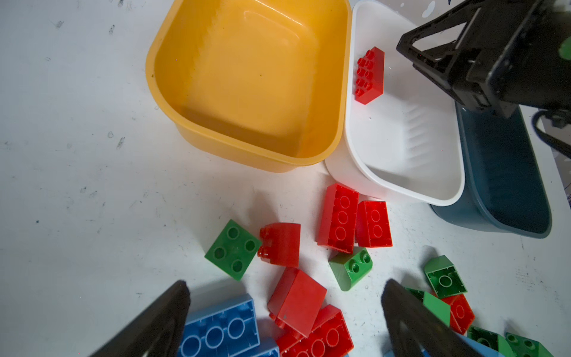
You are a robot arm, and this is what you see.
Based on the photo, which is farther from the gripper's fingertips: the blue brick at (221,329) or the yellow container at (246,68)?
Answer: The yellow container
If the gripper stays put, must the white tub at (395,158) move to the right to align with it? (Y/N)
Answer: N
If the robot picked up the yellow container at (246,68), would it need to carry it left or right to reach the green square brick at (445,280)?
Answer: Right
Would the fingertips move past the white tub at (395,158) with the gripper advancing 37 centimeters? (Y/N)
Answer: Y
